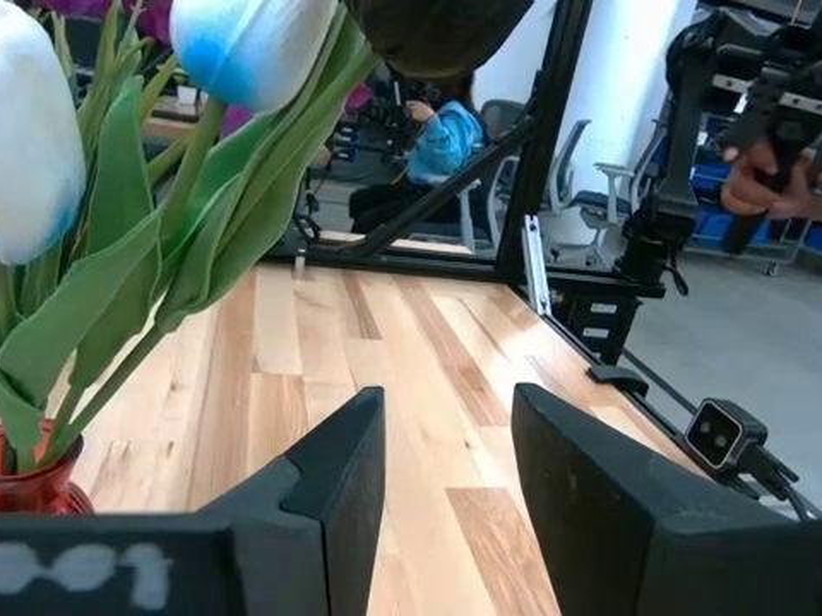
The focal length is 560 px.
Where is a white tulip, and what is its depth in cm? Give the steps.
Location: (247, 41)
Opposite edges: (177, 56), (315, 56)
Apparent size = 315 − 177 = 138 px
Real size ≈ 2.8 cm
Distance = focal length × real size / apparent size = 560 × 2.8 / 138 = 11.4 cm
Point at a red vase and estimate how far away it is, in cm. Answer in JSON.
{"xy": [41, 490], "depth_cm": 18.4}
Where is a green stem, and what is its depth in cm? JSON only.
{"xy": [60, 444], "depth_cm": 18.0}
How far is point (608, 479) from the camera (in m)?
0.067
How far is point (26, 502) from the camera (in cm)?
18.2
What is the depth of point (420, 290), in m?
0.764
